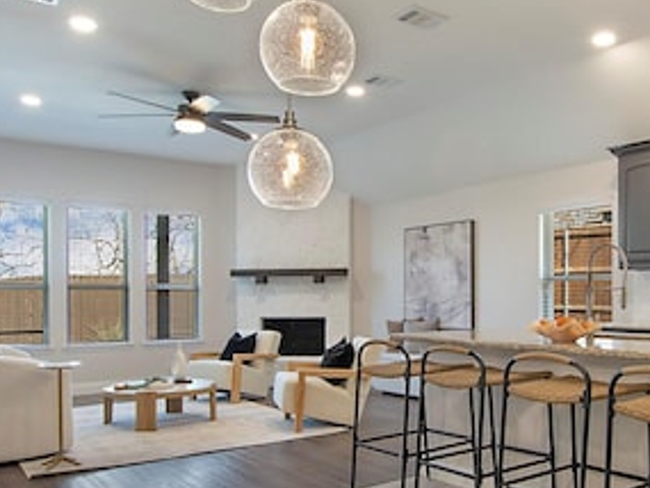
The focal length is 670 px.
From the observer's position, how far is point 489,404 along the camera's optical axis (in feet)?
12.8

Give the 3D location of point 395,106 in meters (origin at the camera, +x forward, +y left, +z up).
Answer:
(6.86, -0.76, 1.39)

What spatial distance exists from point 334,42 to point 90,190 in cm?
734

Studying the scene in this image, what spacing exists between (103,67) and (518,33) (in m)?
3.42

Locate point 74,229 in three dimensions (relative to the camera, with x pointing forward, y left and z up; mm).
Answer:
(9432, 3145, 153)

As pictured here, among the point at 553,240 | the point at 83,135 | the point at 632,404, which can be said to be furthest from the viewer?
the point at 83,135

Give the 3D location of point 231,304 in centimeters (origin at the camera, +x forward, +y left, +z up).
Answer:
(1027, 131, -92)

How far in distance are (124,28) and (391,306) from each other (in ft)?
16.2

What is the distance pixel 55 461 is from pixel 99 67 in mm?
3159

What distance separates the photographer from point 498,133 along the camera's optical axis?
6.61m

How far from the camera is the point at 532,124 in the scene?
621 cm

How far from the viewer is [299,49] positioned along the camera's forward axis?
9.12 ft

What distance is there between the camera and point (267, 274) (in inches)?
379

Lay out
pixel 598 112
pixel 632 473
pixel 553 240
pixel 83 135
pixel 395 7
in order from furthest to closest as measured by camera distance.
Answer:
1. pixel 83 135
2. pixel 553 240
3. pixel 598 112
4. pixel 395 7
5. pixel 632 473

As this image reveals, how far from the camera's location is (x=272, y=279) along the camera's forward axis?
9.73 m

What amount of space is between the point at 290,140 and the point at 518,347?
5.38 ft

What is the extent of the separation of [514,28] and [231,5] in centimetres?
279

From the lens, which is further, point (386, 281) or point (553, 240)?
point (386, 281)

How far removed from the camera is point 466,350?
12.3 feet

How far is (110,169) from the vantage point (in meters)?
9.64

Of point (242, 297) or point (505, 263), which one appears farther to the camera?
point (242, 297)

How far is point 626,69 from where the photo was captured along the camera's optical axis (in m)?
5.04

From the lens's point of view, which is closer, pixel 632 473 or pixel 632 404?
pixel 632 404
